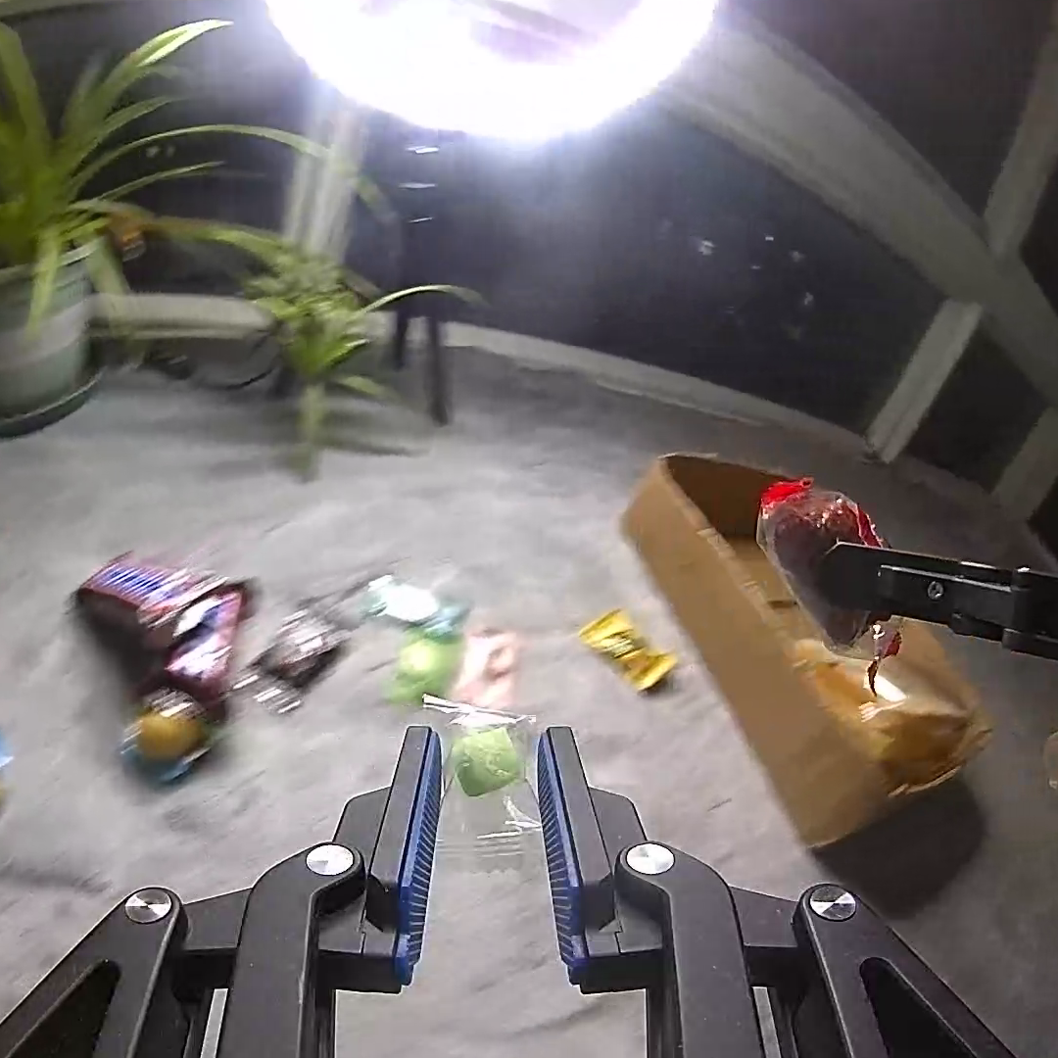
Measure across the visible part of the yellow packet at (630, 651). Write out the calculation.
True span ≈ 5.2 cm
Opposite edges: (594, 619), (665, 681)
Span in pixels = sqrt((665 - 594)^2 + (681 - 619)^2) = 94 px
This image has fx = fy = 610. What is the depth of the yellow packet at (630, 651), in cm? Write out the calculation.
Depth = focal length * true span / span in pixels = 610 * 5.2 / 94 = 33.7 cm
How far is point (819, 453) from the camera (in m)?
0.726
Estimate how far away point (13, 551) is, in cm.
23.9
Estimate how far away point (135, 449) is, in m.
0.321
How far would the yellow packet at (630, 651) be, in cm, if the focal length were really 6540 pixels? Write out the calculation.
Depth = focal length * true span / span in pixels = 6540 * 5.2 / 94 = 361.8 cm
